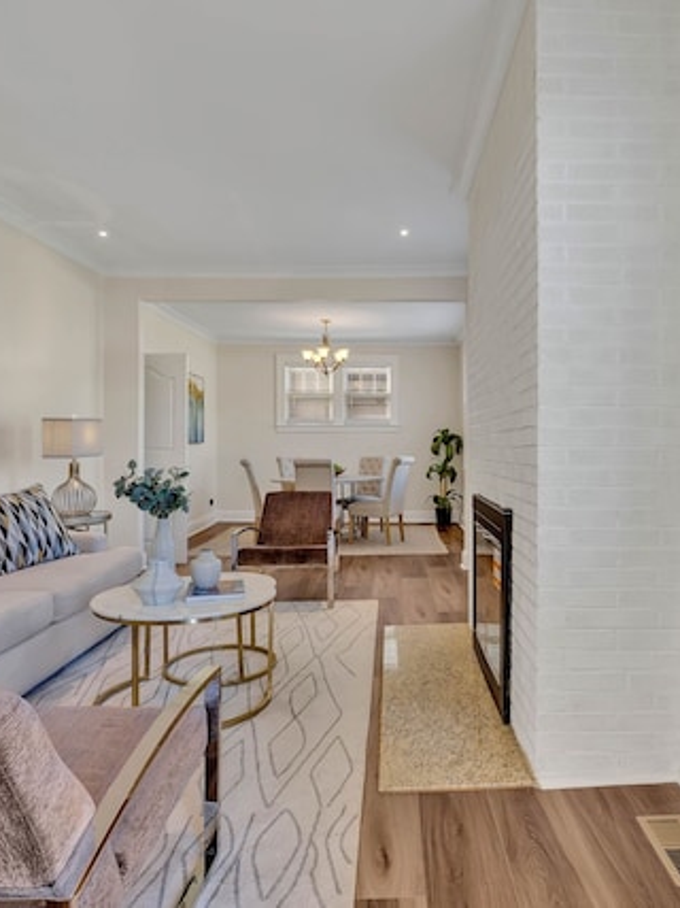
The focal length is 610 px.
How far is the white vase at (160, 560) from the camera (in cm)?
263.5
